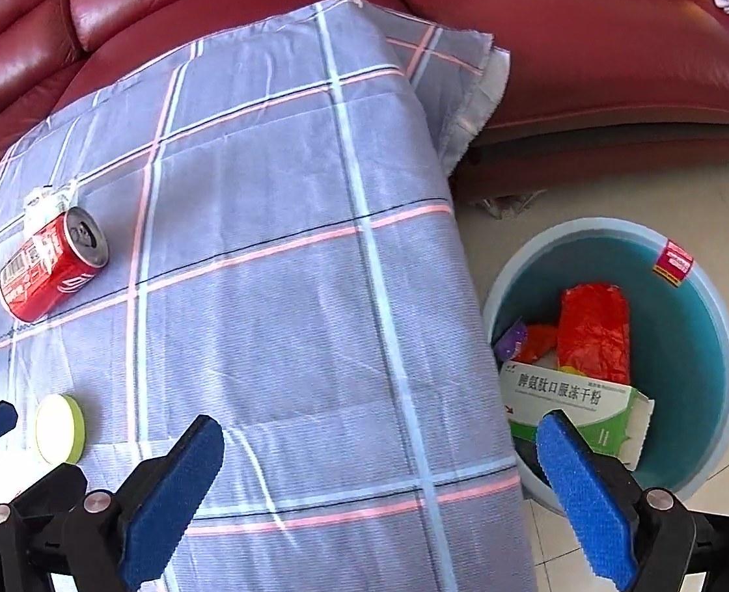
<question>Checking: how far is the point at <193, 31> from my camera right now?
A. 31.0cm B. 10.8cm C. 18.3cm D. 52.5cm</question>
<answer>D.</answer>
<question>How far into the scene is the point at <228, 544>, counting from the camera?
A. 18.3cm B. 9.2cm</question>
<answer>A.</answer>
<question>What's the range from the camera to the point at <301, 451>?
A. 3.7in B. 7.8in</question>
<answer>B.</answer>
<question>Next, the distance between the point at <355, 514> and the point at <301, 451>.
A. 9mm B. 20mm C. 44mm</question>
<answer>C.</answer>
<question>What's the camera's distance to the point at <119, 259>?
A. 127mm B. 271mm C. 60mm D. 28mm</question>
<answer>B.</answer>
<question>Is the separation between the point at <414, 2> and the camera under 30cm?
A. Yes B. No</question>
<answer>B.</answer>
